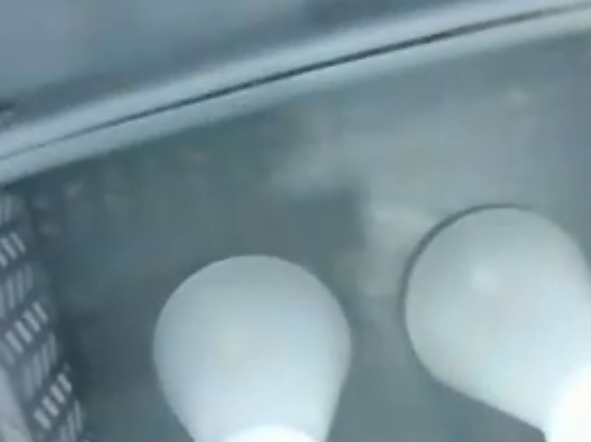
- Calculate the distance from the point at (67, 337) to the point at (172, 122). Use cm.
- around 17 centimetres
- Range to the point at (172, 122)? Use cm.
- around 22 centimetres
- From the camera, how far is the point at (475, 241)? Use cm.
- around 34 centimetres
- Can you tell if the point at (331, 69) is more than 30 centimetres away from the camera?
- nope
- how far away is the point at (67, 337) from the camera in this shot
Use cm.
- around 35 centimetres
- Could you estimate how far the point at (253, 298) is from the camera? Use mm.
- around 322 millimetres
